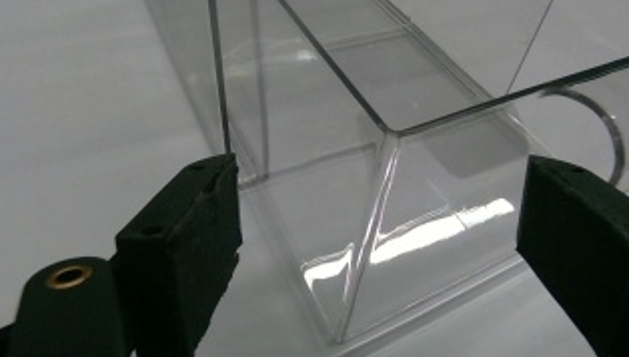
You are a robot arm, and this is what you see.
Please tell me the depth of the spot at pixel (313,331) as seen from the camera. (in cm) Just the number. Answer: 15.5
I'm trying to tell which is farther from the camera, the spot at pixel (535,313) or the spot at pixel (379,1). Answer: spot at pixel (379,1)
If you stretched a string from the spot at pixel (379,1) straight to the spot at pixel (27,177), how long would it be, in cm? Just the number. Answer: 24.2
Say the depth of the spot at pixel (141,175). (in cm) Just the number. Answer: 19.4
Estimate the depth separation of the spot at pixel (95,211) relative to the spot at pixel (219,223). (in cm) Just the number. Answer: 9.1
please estimate depth for the spot at pixel (27,177)
(in cm) Just the number. Answer: 18.9
Roughly how far is the spot at pixel (535,313) from the spot at pixel (95,211) in the actual scene, in cm? Just the number. Answer: 17.8
Kindly provide the distance between the spot at pixel (141,175) and the spot at pixel (219,223). (in cm) Just the number. Answer: 11.9
